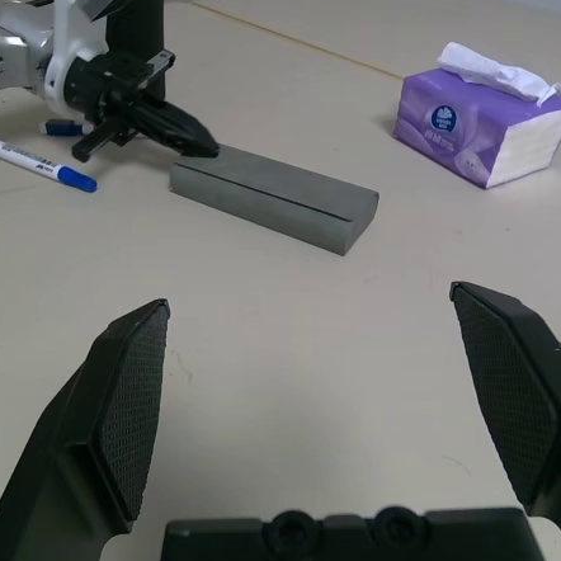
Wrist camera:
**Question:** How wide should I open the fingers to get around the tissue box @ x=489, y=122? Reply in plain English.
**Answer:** In reality, the tissue box @ x=489, y=122 is 8.5 cm wide.

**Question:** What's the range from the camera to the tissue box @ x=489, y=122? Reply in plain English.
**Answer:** The camera sees the tissue box @ x=489, y=122 at a depth of 40.5 cm.

